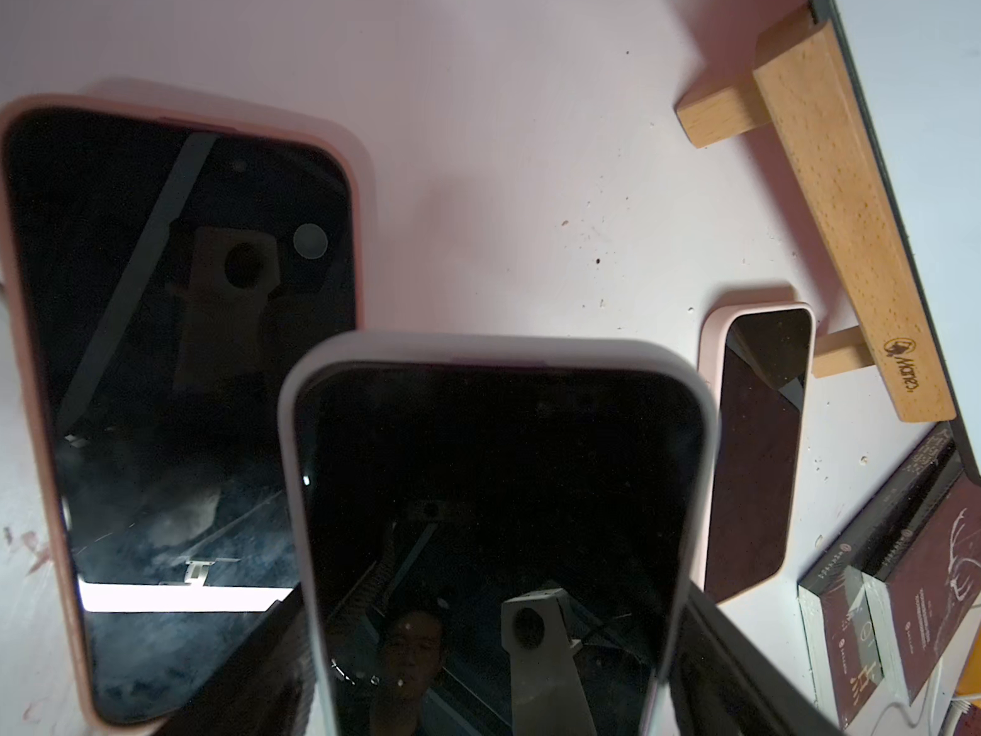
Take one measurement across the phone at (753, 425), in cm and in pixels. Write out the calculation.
True size ≈ 15.4 cm
Edges: (748, 588), (757, 304)
Apparent size = √((757 − 748)² + (588 − 304)²) = 284 px
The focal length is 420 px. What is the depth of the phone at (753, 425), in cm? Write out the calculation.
Distance = focal length × true size ÷ apparent size = 420 × 15.4 ÷ 284 = 22.8 cm
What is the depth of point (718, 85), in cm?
16.8
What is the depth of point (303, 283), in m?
0.12
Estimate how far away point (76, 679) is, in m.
0.11
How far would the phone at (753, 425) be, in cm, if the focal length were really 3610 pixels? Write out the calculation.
Distance = focal length × true size ÷ apparent size = 3610 × 15.4 ÷ 284 = 195.8 cm
